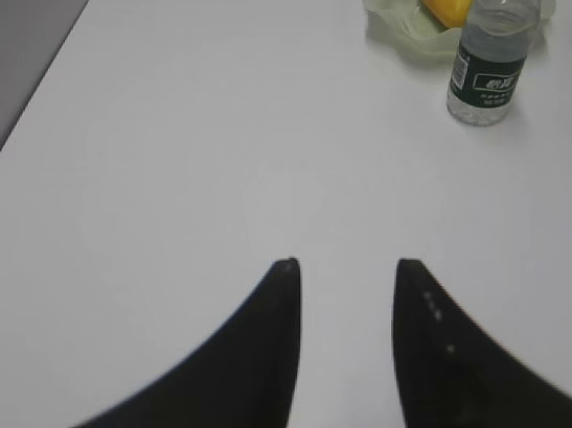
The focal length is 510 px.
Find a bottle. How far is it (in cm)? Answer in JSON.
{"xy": [503, 15], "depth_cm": 39.8}
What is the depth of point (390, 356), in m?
0.336
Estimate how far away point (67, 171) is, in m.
0.438
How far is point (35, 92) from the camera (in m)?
0.505
